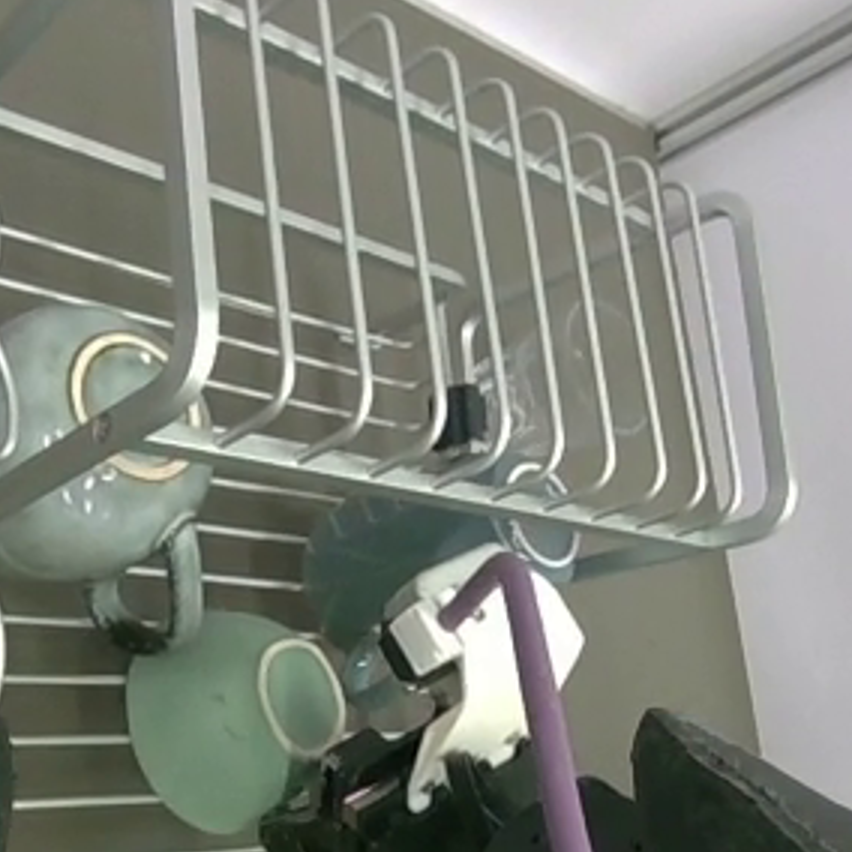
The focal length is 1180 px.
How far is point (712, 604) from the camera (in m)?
0.876
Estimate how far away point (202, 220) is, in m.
0.285
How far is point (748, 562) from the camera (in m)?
0.955
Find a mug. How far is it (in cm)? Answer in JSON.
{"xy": [232, 709], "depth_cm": 44.9}
